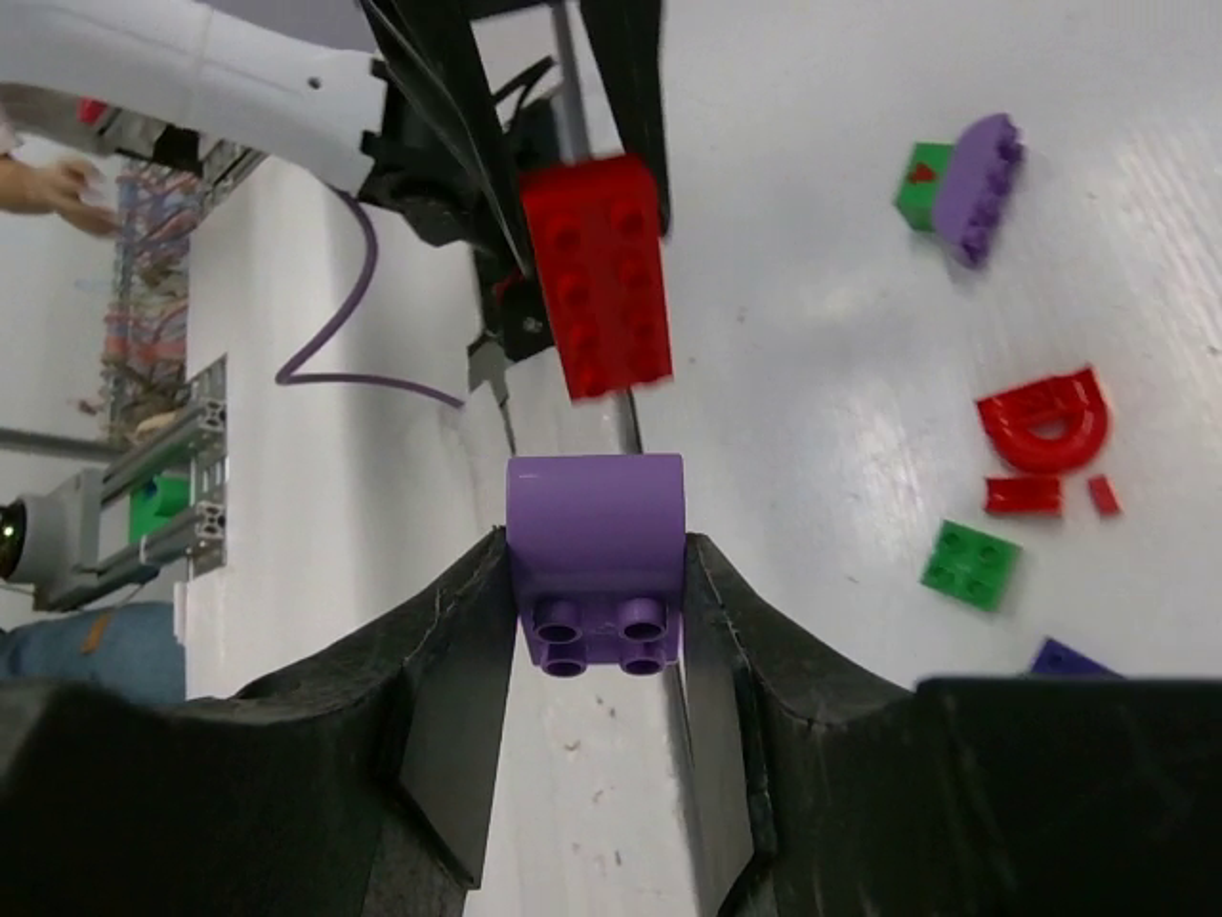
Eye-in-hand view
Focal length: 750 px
How much is the width of the red brick at (602, 274) in meters?
Answer: about 0.031 m
Quick question, how long is the red brick at (602, 274) in meters?
Answer: about 0.061 m
Depth of the red brick at (602, 274) from the viewer in meters?
Answer: about 0.190 m
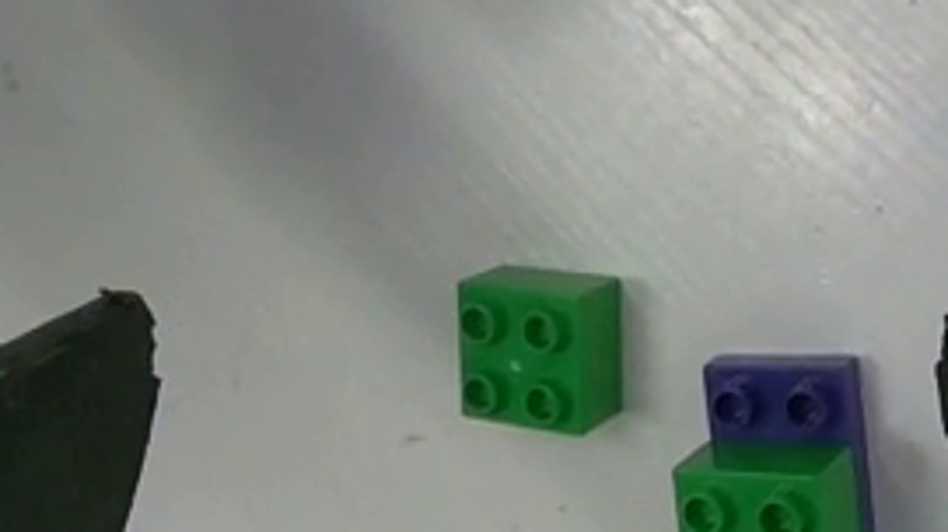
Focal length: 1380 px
How much is the width of the loose green brick at (540, 351) in meters?
Answer: about 0.036 m
Depth of the loose green brick at (540, 351) from the viewer in meters?
Answer: about 0.296 m
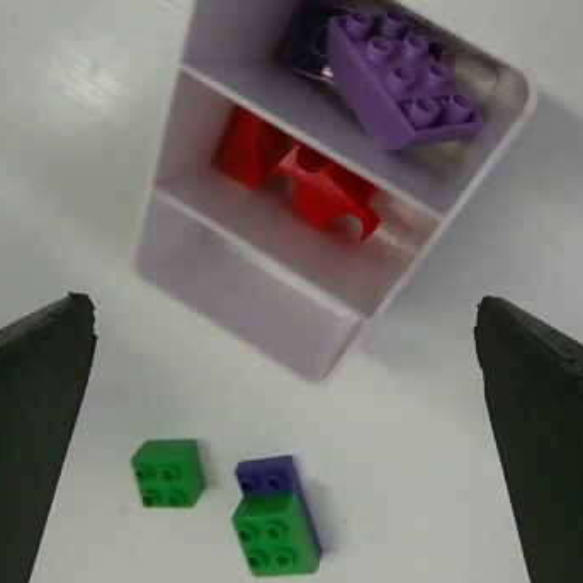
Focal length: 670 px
How much is the width of the lone green brick at (167, 475) in meters?
Answer: about 0.037 m
Depth of the lone green brick at (167, 475) from the viewer in meters?
Answer: about 0.363 m
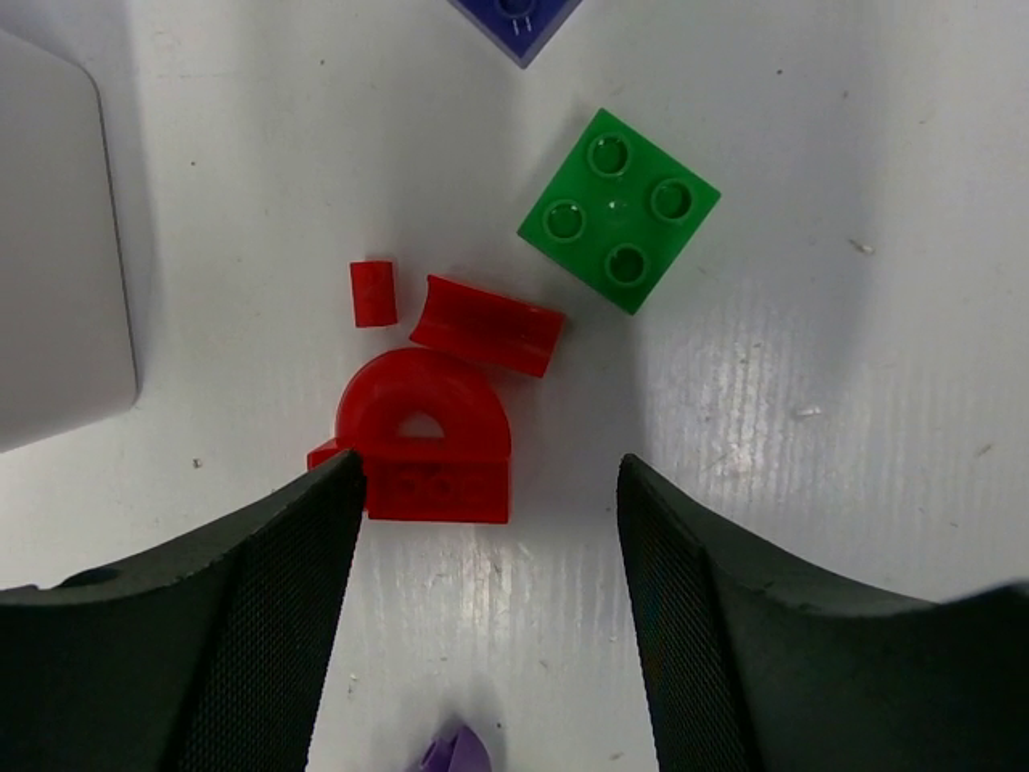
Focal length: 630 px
How much is the width of the green square brick at (619, 211) in meters?
Answer: about 0.031 m
Depth of the green square brick at (619, 211) from the viewer in meters?
Answer: about 0.132 m
